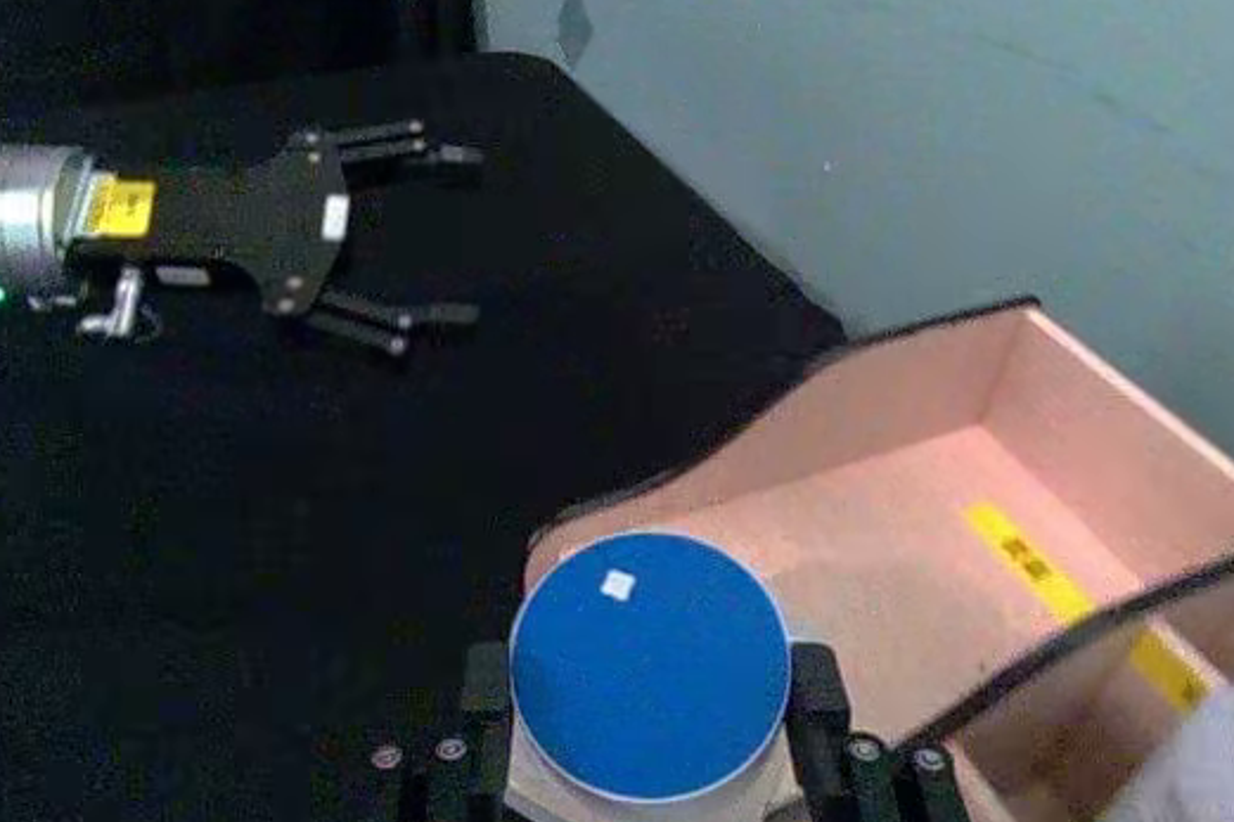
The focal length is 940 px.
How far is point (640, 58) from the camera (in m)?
0.686
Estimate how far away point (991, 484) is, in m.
0.330
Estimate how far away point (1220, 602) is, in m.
0.245
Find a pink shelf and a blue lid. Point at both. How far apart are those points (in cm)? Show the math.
Pink shelf: at (922, 456), depth ≈ 33.9 cm
Blue lid: at (652, 673), depth ≈ 15.4 cm
Difference across the image ≈ 10.9 cm
Depth difference = 33.9 − 15.4 = 18.5 cm
Total distance = √(difference across the image² + depth difference²) = √(10.9² + 18.5²) = 21.5 cm
